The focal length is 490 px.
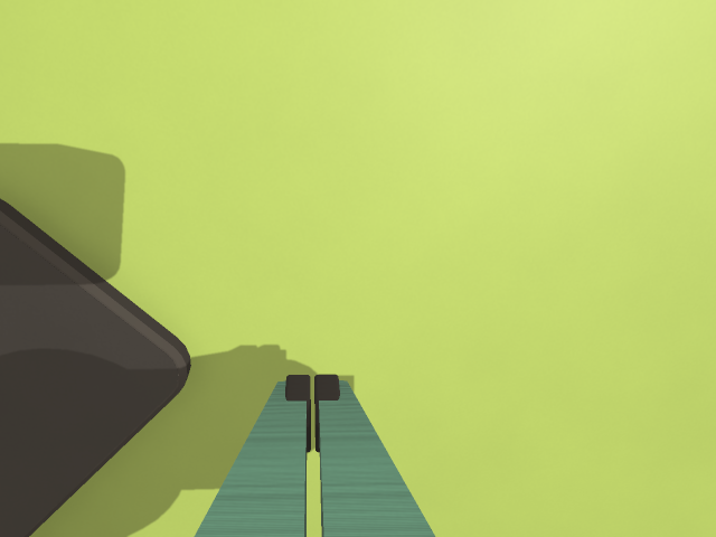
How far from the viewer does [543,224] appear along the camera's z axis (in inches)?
5.27

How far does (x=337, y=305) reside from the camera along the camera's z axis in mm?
135

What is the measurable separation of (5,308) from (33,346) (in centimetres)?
1.2

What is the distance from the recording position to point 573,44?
0.392ft

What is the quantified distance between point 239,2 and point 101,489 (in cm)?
14.4

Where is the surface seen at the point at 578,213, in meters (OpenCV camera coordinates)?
(0.057, -0.014, 0.134)

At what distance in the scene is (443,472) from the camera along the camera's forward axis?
0.159 metres

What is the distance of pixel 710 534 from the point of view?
0.592 ft

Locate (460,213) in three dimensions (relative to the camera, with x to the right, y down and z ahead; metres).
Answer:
(0.026, -0.014, 0.130)

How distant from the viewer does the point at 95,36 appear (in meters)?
0.106

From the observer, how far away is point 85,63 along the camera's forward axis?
10.7 centimetres

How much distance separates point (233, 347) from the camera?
0.136 meters

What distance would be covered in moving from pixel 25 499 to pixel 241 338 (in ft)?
0.261

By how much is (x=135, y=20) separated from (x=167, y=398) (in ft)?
0.307

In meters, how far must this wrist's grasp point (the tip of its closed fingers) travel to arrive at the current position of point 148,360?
0.047

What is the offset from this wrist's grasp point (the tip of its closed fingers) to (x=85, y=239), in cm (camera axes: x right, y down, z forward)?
(-5.9, -3.4, 1.0)

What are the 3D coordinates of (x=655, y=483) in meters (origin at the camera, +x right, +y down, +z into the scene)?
(0.097, 0.071, 0.170)

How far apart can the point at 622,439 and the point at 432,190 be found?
4.06 inches

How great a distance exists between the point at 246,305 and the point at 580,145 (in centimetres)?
9.5

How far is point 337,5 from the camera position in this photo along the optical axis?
0.110 metres
